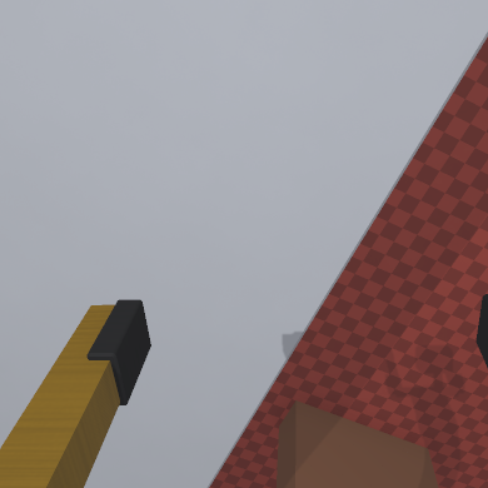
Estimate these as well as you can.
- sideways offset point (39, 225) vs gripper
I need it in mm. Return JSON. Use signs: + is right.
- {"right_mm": -141}
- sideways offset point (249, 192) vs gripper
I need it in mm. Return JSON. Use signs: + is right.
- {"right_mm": -30}
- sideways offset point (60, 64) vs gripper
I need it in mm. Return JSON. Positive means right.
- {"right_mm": -114}
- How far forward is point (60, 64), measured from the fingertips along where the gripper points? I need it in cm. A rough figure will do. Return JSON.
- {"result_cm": 13}
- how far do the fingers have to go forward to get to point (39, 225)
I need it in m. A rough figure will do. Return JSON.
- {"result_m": 0.13}
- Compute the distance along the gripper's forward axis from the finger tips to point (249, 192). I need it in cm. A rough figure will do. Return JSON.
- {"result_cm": 13}
